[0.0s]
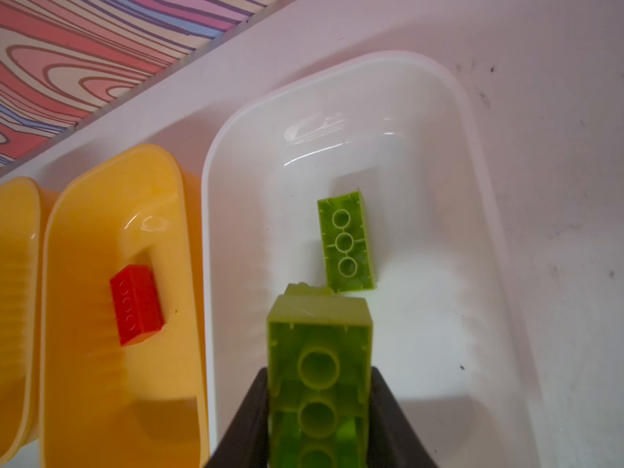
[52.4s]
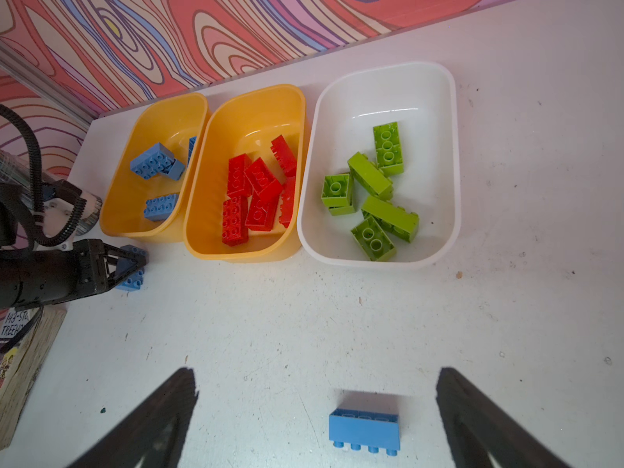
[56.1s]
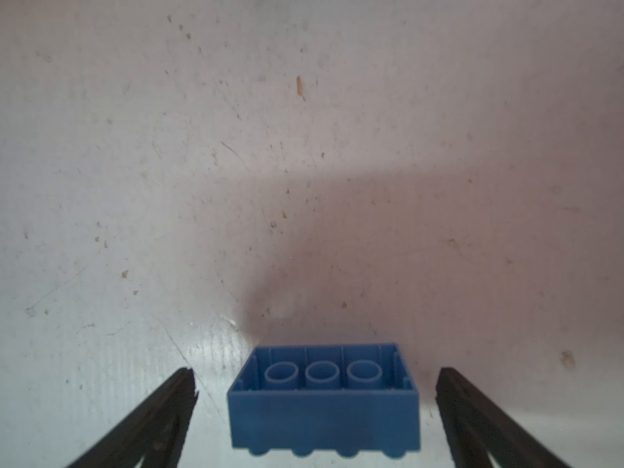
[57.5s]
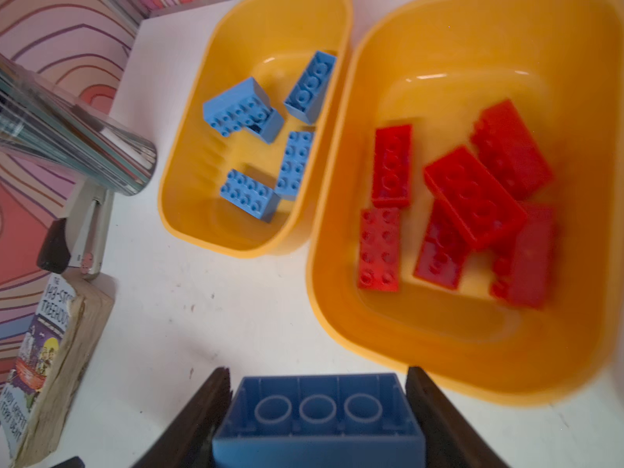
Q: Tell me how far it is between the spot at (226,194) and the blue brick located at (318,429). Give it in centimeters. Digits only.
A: 24.9
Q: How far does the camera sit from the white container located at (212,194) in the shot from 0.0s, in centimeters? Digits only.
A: 18.0
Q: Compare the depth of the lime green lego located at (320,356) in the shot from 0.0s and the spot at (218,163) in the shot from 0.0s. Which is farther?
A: spot at (218,163) in the shot from 0.0s
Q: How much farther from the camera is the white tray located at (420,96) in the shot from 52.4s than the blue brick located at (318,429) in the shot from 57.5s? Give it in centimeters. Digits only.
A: 27.2
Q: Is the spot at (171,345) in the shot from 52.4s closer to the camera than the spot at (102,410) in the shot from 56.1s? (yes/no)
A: no
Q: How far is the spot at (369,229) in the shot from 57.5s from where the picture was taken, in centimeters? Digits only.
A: 21.9
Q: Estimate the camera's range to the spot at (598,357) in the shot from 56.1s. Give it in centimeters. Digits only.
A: 10.6
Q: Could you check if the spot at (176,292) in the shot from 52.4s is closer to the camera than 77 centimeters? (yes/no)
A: yes
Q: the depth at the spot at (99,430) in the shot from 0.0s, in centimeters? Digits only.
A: 22.9
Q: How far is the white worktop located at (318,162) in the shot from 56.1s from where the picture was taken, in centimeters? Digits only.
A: 11.0
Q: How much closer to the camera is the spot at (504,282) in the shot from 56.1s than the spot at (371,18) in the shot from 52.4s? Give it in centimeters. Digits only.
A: 34.3
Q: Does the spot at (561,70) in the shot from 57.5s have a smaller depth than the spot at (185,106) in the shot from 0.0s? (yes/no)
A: yes
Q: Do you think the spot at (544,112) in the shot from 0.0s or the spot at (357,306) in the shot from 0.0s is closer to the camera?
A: spot at (357,306) in the shot from 0.0s
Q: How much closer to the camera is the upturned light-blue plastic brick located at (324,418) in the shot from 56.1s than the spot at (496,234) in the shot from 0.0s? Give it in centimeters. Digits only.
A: 2.6
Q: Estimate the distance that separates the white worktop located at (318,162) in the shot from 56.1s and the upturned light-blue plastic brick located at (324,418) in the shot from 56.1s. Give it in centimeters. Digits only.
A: 8.8
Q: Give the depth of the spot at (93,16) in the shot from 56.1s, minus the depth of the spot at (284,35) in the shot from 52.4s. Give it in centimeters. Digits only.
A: -37.5
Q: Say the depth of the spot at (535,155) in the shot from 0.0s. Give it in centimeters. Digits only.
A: 16.9
